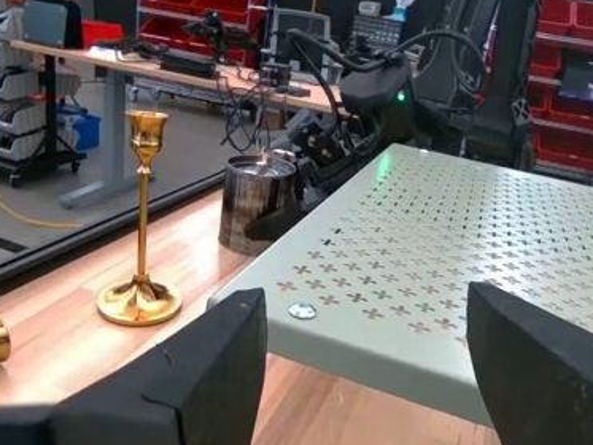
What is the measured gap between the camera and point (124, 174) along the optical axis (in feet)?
10.628

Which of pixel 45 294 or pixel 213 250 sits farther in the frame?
pixel 213 250

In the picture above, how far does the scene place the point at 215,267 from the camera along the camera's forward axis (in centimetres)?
52.3

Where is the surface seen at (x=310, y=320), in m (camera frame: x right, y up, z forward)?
(0.005, -0.033, 0.172)

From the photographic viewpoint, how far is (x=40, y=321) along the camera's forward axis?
1.327ft

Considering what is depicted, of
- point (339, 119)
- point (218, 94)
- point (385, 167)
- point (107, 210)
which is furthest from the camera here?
point (107, 210)

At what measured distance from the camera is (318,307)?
0.180 meters

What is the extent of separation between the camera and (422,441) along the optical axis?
1.101 ft

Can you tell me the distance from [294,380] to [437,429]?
10.6cm

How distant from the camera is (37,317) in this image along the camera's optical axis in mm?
408

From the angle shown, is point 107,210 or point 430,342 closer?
point 430,342

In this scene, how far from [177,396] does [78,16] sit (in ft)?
9.605

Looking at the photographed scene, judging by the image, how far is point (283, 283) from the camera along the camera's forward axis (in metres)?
0.189

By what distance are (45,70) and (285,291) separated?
3.245 metres

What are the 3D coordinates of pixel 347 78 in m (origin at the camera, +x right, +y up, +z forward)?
(0.052, 0.145, 0.515)

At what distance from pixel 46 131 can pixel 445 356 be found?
3410mm

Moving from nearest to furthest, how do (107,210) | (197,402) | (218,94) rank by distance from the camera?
(197,402) → (218,94) → (107,210)

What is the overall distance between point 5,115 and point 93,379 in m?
3.062

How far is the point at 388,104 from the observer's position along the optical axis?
48.0cm

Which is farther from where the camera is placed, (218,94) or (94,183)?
(94,183)

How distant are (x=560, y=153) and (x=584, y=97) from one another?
49.4cm

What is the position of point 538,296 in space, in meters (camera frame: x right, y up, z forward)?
(0.105, -0.032, 0.218)

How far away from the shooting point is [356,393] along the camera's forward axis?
37.2 centimetres
